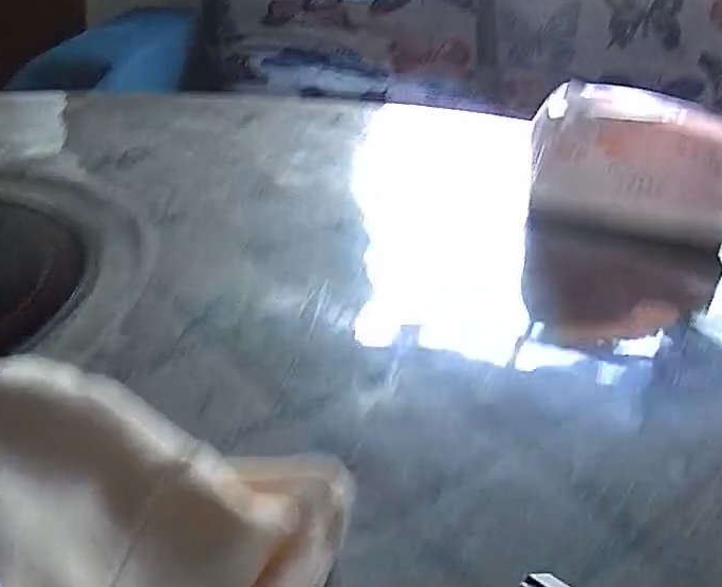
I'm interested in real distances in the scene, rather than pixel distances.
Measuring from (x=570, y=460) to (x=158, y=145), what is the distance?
35.4 cm

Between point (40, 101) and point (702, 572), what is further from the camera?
point (40, 101)

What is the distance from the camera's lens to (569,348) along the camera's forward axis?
0.307 m

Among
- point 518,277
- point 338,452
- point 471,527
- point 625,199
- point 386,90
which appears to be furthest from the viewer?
point 386,90

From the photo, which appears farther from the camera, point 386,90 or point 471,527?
point 386,90

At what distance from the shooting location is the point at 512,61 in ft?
5.792

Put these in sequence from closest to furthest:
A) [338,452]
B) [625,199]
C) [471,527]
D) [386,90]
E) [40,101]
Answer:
[471,527]
[338,452]
[625,199]
[40,101]
[386,90]

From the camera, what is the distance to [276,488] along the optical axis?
0.621 ft

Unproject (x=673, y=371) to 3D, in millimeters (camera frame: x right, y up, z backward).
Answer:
(127, -28, -299)

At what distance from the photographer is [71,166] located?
0.457m

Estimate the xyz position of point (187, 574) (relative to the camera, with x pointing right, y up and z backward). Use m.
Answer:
(-0.039, -0.064, -0.168)

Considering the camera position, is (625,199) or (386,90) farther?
(386,90)

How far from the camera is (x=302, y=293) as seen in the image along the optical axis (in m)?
0.330

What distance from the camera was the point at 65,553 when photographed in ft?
0.536

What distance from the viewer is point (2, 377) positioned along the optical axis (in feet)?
0.718

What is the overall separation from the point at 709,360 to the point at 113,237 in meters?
0.279

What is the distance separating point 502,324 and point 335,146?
0.229 meters

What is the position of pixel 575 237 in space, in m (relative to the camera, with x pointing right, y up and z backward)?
(0.114, 0.031, -0.409)

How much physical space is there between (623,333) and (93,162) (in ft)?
1.064

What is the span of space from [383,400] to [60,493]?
4.65 inches

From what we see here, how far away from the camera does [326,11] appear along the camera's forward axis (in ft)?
5.676

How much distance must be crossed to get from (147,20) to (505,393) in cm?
161.0

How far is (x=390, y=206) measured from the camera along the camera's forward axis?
42.2 cm
